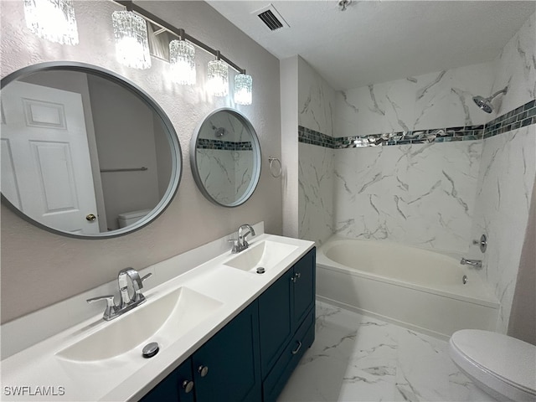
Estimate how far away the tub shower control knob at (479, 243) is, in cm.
194.2
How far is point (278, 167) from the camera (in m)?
1.97
